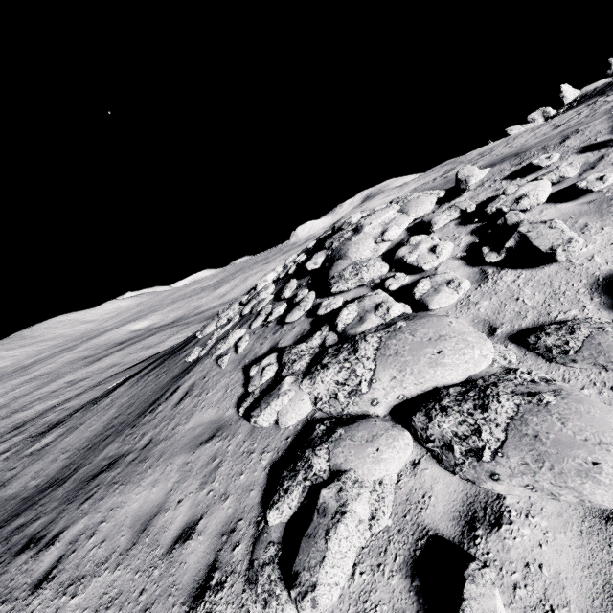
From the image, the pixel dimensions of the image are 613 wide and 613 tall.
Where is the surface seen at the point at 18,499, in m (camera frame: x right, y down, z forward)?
(-10.29, 6.90, 10.96)

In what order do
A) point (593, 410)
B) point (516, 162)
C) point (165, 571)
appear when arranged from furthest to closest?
point (516, 162), point (165, 571), point (593, 410)

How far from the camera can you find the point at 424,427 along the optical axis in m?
3.57

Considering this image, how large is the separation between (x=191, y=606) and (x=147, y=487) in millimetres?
3078

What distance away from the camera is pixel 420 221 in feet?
25.9

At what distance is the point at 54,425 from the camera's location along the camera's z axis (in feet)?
63.8

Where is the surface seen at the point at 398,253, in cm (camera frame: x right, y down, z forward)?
(211, -121, 700)

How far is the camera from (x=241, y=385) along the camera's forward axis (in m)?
7.44

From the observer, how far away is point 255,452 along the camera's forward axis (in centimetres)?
514

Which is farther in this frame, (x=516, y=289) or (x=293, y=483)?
(x=516, y=289)

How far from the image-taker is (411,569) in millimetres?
2768

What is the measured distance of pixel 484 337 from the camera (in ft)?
13.1

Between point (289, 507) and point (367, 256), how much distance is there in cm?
605

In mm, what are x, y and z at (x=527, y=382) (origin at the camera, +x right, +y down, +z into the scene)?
(2396, 826, 3326)

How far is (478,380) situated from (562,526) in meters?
1.48

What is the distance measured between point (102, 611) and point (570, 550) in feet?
18.9

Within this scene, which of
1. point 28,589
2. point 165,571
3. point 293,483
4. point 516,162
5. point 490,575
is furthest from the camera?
point 516,162

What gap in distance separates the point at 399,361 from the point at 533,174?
6.31 m

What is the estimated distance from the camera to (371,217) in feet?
29.8

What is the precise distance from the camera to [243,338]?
922cm

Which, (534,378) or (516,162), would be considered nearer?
(534,378)

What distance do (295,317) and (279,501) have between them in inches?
188

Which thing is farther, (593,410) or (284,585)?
(284,585)
